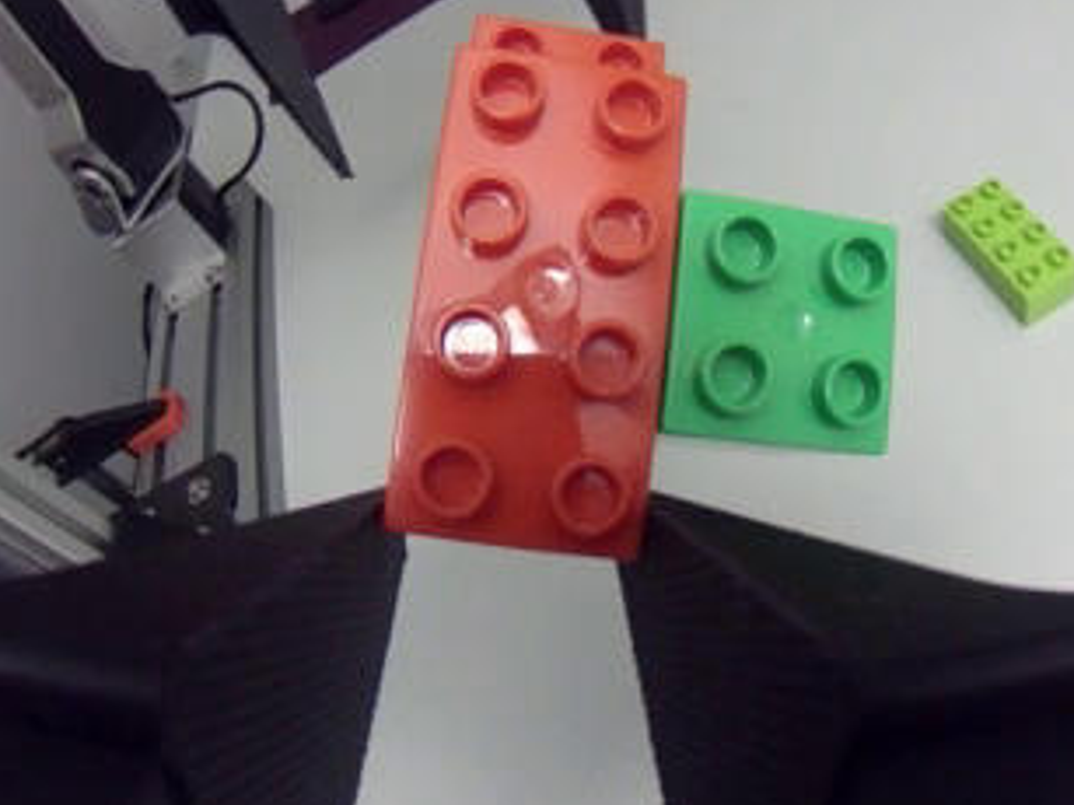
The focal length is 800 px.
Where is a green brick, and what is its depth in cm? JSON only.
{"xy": [792, 320], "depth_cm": 9.6}
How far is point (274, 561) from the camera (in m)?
0.067
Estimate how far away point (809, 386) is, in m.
0.095
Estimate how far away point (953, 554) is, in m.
0.236
